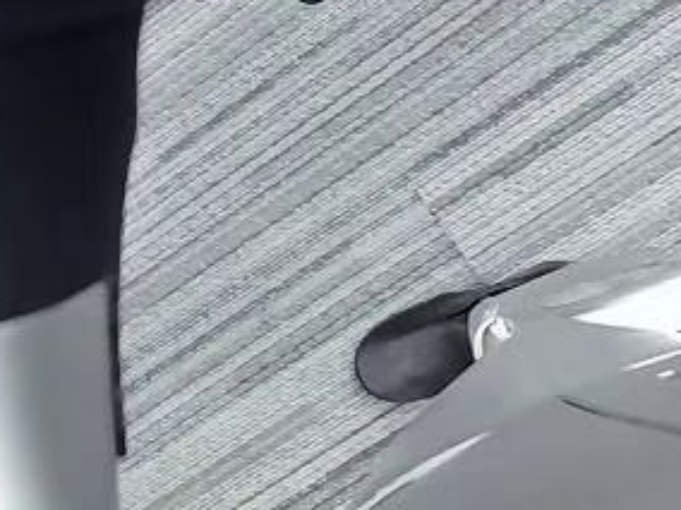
Prompt: Distance of the point at (x=663, y=338) from the lens? A rough figure will do.
Response: 23 centimetres

Prompt: in the picture how much farther away the point at (x=579, y=216) is than the point at (x=56, y=82)
A rough figure will do.
Response: 56 centimetres

Prompt: How far apart are the point at (x=463, y=425) and the point at (x=317, y=417) in real space, point to point? A rough figure will do.
Response: 39 centimetres

Prompt: I'd like to know the distance between the point at (x=459, y=137) and the point at (x=579, y=216). A rough figure will do.
Response: 11 centimetres

Prompt: What's the distance between the point at (x=310, y=94) and the point at (x=56, y=82)? A rough figure will do.
Response: 59 centimetres

